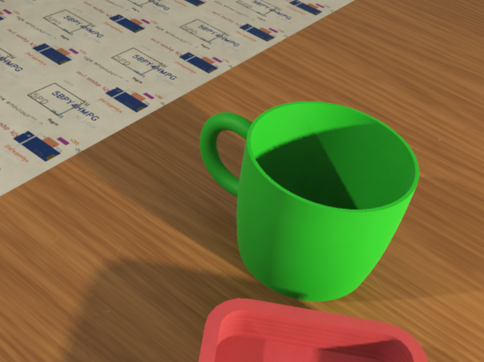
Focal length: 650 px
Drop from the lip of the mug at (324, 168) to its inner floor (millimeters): 69 mm
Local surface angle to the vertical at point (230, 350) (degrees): 90°
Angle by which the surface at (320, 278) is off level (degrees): 83°
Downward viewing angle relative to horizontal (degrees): 40°
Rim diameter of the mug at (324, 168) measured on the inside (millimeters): 85 mm
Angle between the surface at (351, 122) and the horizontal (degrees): 90°
